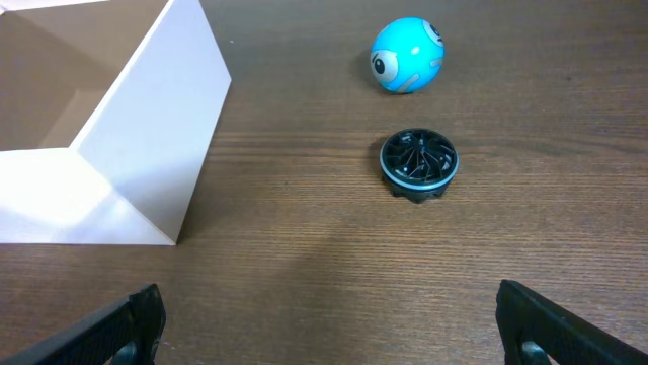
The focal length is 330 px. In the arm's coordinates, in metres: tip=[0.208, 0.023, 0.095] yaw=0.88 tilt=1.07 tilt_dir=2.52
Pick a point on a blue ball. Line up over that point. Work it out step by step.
Blue ball: at (408, 50)
Where the gripper would land: (345, 359)
Error right in the image: about 0.062 m
Error up in the image: about 0.207 m
Image right, in the arm's axes = (cos(yaw), sin(yaw)) = (cos(0.88), sin(0.88)) = (0.637, 0.771)
Image up, in the arm's axes = (-sin(yaw), cos(yaw)) = (-0.771, 0.637)
Move = error right * image right + error up * image up = 0.062 * (0.637, 0.771) + 0.207 * (-0.771, 0.637) = (-0.120, 0.180) m
Target = tip + move = (0.208, 0.023) + (-0.120, 0.180) = (0.088, 0.203) m
Length of the move = sqrt((-0.120)^2 + 0.180^2) = 0.216 m
Already lined up (within 0.02 m)? 0.216 >= 0.02, so no
